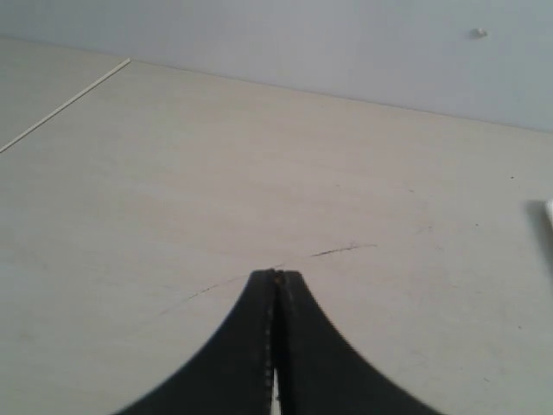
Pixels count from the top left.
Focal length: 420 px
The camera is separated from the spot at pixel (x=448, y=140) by 59.1cm.
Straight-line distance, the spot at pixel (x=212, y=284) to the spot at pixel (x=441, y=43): 47.4cm.
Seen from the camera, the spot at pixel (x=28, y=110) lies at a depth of 54.1cm.
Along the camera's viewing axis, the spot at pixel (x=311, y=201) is 44.4cm out.
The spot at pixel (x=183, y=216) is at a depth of 40.4cm.
